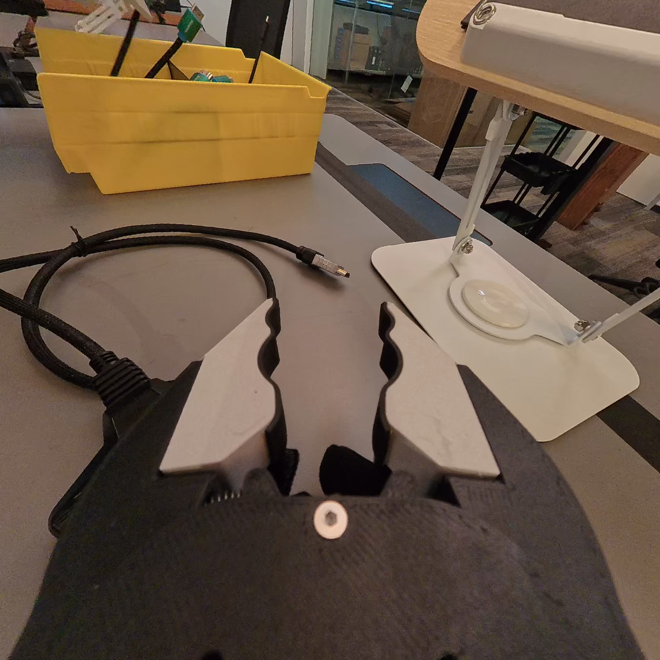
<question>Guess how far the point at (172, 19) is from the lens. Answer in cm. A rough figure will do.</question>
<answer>I'd estimate 123 centimetres.</answer>
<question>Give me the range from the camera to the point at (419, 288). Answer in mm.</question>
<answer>Close to 273 millimetres.</answer>
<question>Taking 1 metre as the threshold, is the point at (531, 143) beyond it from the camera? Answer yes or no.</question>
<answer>yes</answer>
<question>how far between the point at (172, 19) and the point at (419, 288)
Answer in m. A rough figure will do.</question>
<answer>Somewhere around 1.82 metres.</answer>
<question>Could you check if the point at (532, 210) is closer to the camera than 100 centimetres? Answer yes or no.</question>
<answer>no</answer>
